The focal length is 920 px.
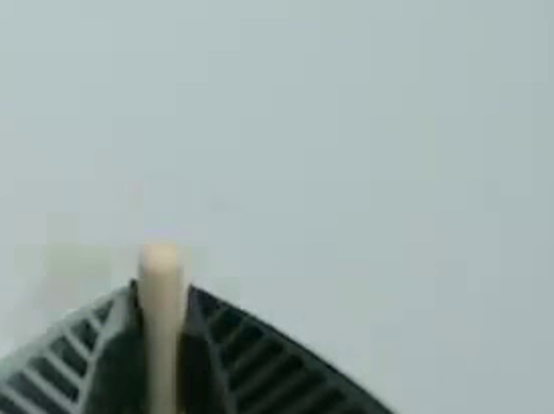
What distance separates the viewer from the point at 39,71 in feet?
1.116

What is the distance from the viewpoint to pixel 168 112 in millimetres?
357

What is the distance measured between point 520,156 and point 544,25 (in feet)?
0.194

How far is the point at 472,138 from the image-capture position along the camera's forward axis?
40.3cm

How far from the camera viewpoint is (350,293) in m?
0.392

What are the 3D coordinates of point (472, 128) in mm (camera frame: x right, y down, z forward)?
(84, -34, 403)

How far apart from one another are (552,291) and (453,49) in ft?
0.393

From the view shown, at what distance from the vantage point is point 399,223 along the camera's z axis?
0.396 m

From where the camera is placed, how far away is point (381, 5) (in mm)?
382

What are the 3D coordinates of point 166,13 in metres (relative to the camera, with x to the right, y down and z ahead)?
(-0.043, -0.076, 0.352)

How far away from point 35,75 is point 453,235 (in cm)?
19.0

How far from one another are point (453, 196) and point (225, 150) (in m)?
0.105

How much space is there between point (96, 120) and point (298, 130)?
83 mm

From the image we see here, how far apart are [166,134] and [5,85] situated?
6.4 centimetres

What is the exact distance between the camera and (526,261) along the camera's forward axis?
1.378 ft

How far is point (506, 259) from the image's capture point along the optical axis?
0.417m

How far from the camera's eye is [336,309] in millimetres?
391

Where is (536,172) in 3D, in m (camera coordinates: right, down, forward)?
(0.115, -0.016, 0.417)
